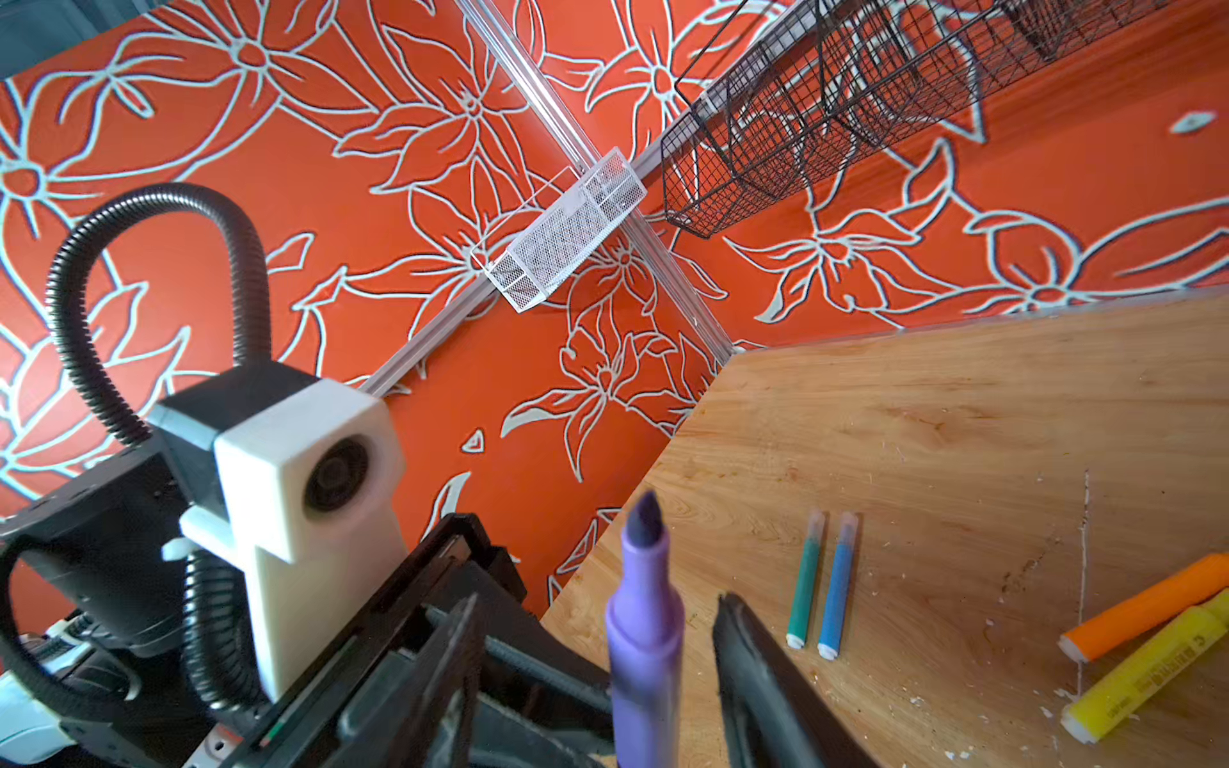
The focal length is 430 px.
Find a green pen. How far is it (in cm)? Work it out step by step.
Position in the image: (806, 584)
Edge pixels: (794, 648), (818, 512)
Apparent size = sqrt((818 - 794)**2 + (648 - 512)**2) = 138 px
Real size ~ 13.5 cm
Depth = focal length * real size / apparent size = 430 * 13.5 / 138 = 42.1 cm
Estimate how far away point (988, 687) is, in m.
0.29
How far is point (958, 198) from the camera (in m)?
0.48
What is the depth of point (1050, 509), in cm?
33.6
